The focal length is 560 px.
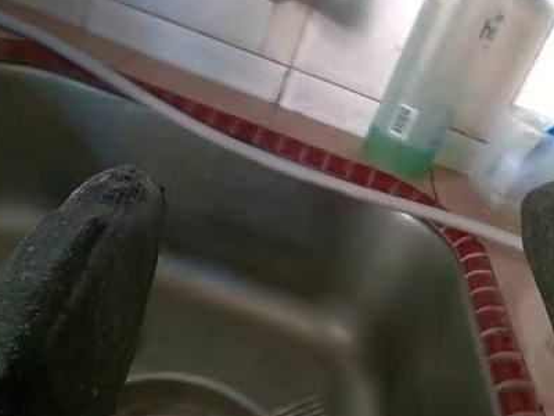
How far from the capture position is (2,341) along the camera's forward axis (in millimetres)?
58

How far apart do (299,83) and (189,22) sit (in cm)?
11.6

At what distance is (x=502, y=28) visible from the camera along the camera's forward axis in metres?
0.412

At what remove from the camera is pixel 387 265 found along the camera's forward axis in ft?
1.433

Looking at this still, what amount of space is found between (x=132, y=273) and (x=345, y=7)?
17.13 inches

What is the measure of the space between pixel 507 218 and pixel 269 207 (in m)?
0.196

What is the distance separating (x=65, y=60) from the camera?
0.446 m

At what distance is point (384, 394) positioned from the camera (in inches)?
16.28

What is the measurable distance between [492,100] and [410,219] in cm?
15.1

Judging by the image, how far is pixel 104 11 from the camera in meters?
0.500

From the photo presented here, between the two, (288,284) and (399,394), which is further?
(288,284)

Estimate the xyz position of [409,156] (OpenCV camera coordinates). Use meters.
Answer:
(0.108, -0.044, 0.450)

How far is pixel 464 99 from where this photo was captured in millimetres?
438

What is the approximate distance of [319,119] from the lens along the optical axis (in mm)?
513

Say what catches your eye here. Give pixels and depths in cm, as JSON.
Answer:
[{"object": "fork", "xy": [291, 412], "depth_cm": 42.2}, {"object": "green-tinted squeeze bottle", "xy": [436, 67], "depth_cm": 41.7}]

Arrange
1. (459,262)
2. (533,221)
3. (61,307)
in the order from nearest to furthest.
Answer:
(61,307), (533,221), (459,262)

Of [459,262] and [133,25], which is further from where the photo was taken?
[133,25]

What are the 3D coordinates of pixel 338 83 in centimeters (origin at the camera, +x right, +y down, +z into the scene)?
(5.6, -11.5, 49.8)
